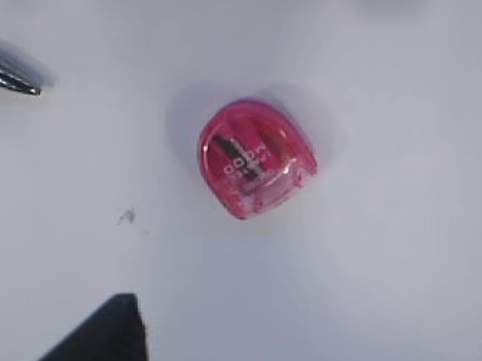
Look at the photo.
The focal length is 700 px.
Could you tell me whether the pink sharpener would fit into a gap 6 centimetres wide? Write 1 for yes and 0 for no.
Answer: 1
